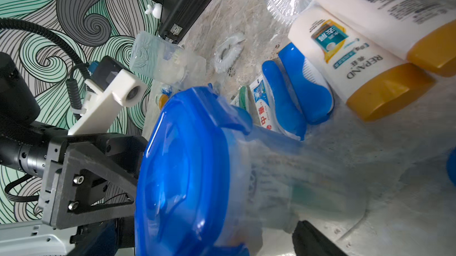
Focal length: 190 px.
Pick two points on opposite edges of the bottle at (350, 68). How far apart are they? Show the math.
True size ≈ 12.4 cm
Edge pixels: (289, 31), (408, 104)
Size in the image = √((408 − 289)² + (104 − 31)²) = 140 px
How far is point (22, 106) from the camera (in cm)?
18.7
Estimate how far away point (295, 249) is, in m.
0.097
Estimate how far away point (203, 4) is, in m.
0.455
